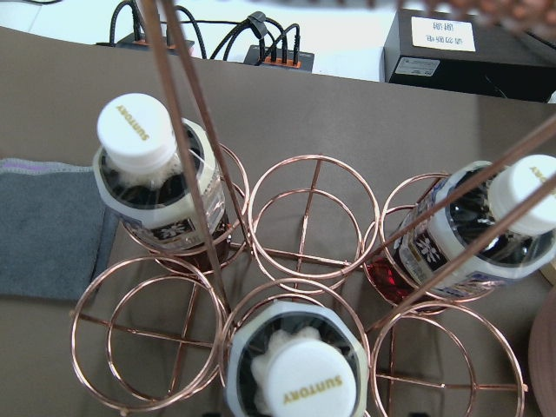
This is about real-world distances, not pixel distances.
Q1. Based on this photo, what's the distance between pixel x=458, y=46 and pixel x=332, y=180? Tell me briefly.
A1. 27.9 cm or so.

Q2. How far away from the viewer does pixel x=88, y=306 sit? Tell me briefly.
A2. 34.5 cm, roughly.

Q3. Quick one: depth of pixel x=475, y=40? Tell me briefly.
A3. Depth: 52.1 cm.

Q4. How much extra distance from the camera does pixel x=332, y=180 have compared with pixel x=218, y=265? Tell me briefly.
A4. About 19.8 cm further away.

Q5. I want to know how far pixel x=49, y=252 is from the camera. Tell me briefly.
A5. Depth: 35.1 cm.

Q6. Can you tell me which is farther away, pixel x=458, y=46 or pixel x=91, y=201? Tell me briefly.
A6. I'd go with pixel x=458, y=46.

